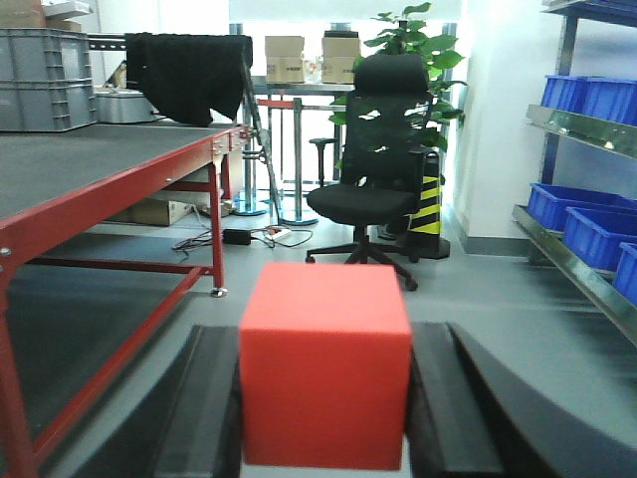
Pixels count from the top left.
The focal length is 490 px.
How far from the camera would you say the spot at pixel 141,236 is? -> Approximately 3.15 metres.
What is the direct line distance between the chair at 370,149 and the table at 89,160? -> Approximately 1.52 metres.
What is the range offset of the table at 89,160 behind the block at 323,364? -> Approximately 1.50 metres.
